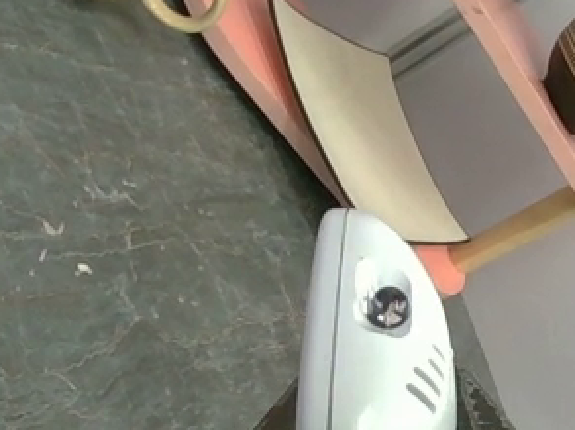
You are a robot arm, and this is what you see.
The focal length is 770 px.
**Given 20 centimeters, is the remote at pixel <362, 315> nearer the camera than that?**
yep

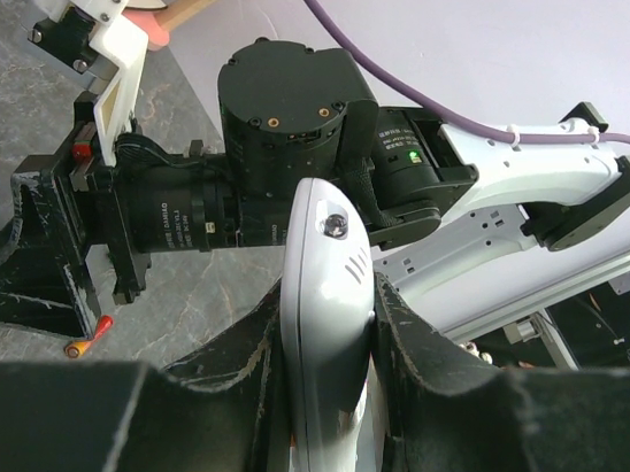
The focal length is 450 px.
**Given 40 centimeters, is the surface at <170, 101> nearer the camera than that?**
nope

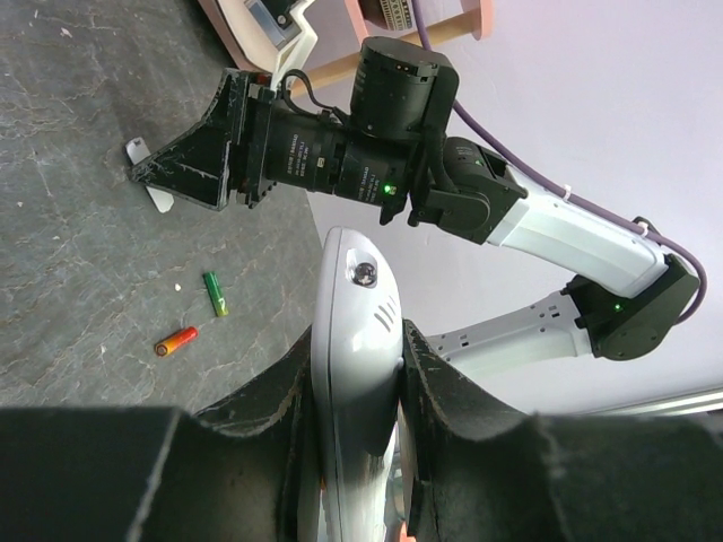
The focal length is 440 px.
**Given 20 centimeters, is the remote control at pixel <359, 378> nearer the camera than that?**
yep

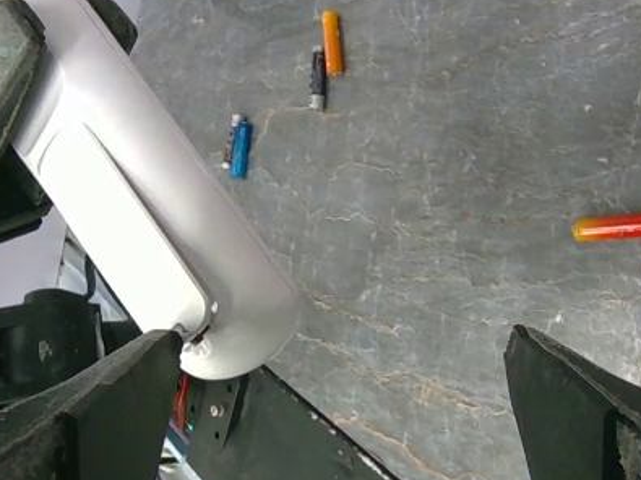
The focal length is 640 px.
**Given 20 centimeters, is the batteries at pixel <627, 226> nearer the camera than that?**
nope

